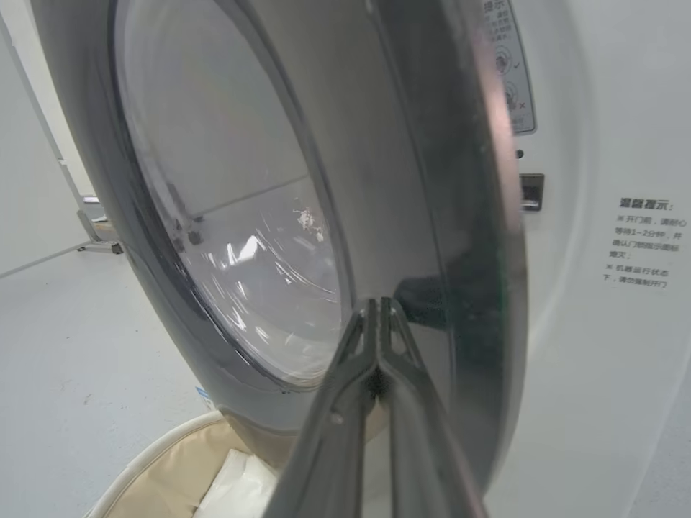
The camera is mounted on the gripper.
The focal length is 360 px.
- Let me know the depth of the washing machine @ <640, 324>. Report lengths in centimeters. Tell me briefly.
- Estimated at 17.2 centimetres.
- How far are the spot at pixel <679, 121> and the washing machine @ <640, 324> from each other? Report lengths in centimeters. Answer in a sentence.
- That's roughly 10.3 centimetres.
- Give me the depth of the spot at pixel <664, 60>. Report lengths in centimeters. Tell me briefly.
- Looks like 12.4 centimetres.
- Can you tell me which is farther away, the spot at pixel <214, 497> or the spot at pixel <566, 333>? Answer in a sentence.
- The spot at pixel <214, 497> is more distant.
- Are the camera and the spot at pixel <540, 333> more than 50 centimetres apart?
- Nope.
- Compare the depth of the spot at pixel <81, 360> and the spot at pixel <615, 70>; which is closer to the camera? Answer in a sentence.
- The closer one is the spot at pixel <615, 70>.
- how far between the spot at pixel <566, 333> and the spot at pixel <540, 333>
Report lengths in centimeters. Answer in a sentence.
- That's roughly 1.4 centimetres.
